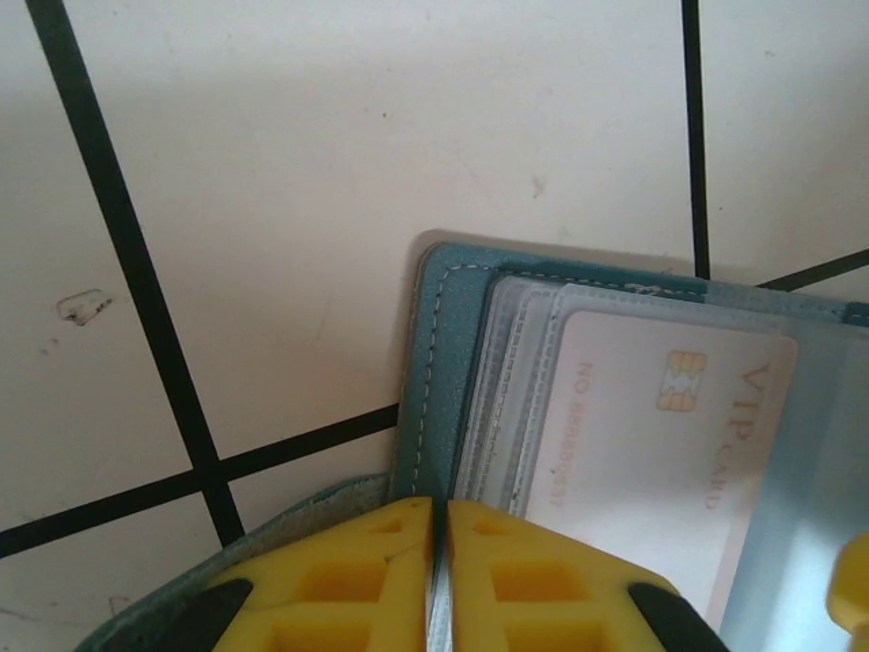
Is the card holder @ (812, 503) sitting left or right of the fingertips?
From what I can see, right.
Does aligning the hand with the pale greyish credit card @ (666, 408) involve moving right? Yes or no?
yes
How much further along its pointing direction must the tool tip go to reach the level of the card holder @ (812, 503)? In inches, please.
Around 0.9 inches forward.
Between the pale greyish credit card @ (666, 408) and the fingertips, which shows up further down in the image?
In the image, the fingertips appear further down.
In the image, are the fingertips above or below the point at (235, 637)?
The fingertips appear above the point at (235, 637) in the image.
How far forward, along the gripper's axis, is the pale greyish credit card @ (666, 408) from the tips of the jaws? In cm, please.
1.4 centimetres from the fingertips.
